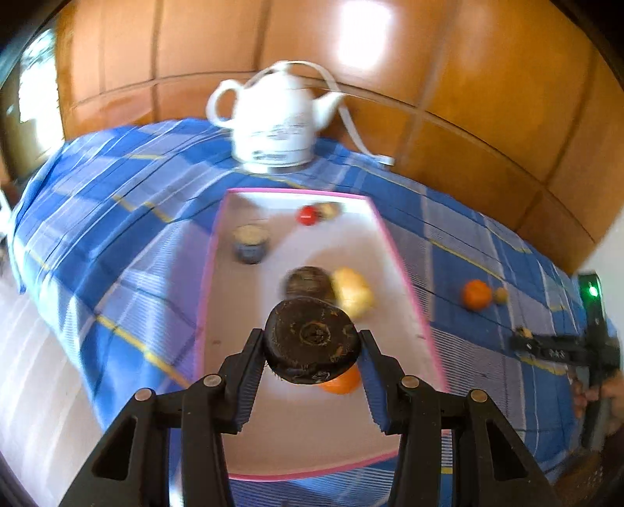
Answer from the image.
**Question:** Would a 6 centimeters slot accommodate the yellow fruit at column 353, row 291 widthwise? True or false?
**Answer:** True

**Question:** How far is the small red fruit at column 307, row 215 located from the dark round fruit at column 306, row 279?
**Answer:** 10.3 centimeters

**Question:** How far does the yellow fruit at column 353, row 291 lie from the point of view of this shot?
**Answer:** 20.2 centimeters

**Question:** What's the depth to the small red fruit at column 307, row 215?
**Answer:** 28.0 centimeters

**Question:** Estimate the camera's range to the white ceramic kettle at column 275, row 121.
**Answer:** 31.2 centimeters

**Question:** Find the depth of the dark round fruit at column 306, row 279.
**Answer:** 20.8 centimeters

